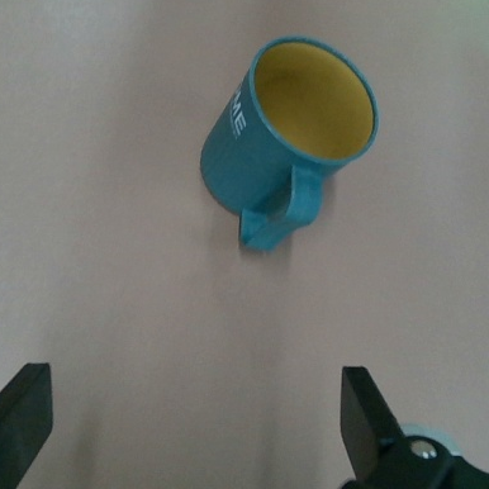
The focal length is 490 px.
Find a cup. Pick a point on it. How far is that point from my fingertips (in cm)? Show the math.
Where the fingertips would meet: at (198, 376), depth ≈ 16.4 cm
Cup: at (299, 118), depth ≈ 30.3 cm
Forward = object depth - fingertip depth = 30.3 - 16.4 = 13.9 cm
Right of the fingertips ≈ 5.3 cm
Down from the fingertips ≈ -10.7 cm
Distance = √(forward² + right² + down²) = √(13.9² + 5.3² + (-10.7)²) = 18.3 cm
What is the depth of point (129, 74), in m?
0.336
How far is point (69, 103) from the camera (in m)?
0.310
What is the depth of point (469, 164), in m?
0.421
